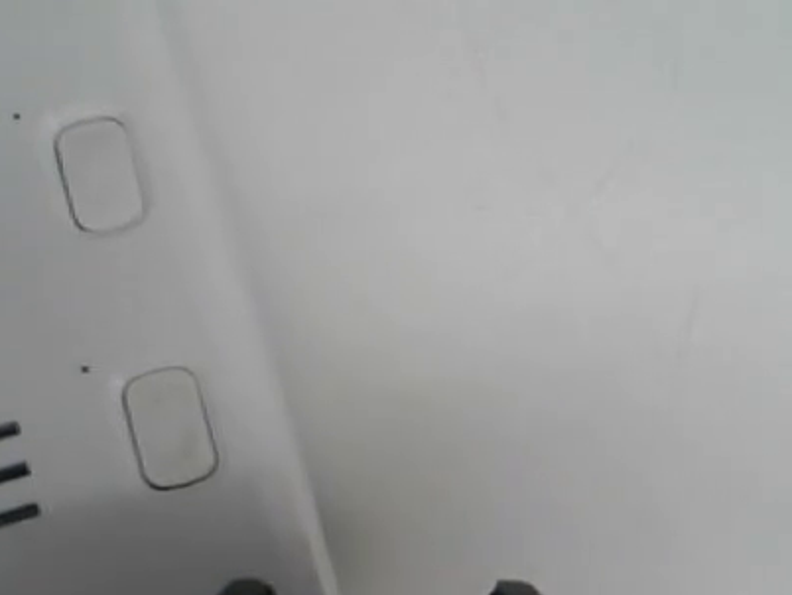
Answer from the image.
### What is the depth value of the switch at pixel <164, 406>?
150 mm

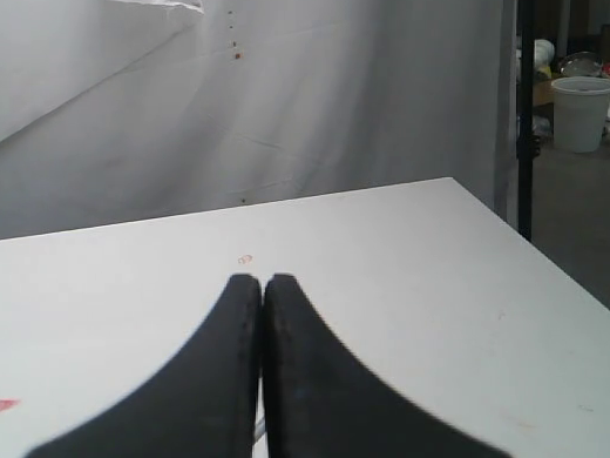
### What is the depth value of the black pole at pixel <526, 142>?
889 mm

